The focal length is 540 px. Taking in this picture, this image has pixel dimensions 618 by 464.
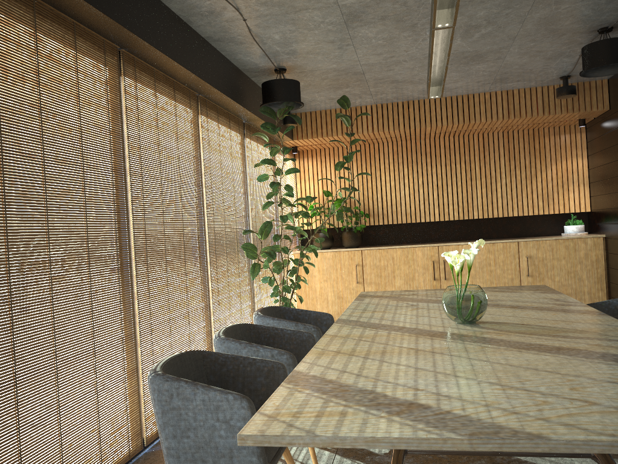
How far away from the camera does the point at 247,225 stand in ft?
22.3

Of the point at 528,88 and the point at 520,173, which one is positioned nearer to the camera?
the point at 528,88

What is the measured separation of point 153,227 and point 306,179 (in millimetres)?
5481

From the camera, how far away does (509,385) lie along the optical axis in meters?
2.15

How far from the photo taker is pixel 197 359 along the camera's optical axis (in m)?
3.18

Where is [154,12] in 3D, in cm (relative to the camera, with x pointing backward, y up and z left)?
(-413, 169, 119)

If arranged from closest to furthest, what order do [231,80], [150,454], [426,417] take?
[426,417] < [150,454] < [231,80]

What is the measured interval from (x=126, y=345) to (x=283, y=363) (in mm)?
1253

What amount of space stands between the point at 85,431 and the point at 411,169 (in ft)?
23.3

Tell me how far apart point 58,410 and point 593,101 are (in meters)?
7.70

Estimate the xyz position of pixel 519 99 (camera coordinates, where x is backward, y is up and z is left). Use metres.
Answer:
(-7.91, 1.95, -3.11)

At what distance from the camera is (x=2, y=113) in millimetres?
2857

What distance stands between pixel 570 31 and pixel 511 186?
3913mm

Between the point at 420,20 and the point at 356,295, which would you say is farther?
the point at 356,295

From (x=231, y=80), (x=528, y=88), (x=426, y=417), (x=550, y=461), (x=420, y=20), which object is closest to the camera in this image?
(x=426, y=417)

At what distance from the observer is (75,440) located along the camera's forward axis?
10.7ft

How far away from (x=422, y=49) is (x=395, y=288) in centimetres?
413

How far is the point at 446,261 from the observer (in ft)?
28.2

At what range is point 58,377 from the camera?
317 centimetres

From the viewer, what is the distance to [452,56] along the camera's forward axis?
20.1 ft

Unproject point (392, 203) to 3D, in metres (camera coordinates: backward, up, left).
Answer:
(-9.36, 0.49, -1.46)

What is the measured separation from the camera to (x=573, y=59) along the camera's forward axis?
6547 millimetres

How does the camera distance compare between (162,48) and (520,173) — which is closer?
(162,48)
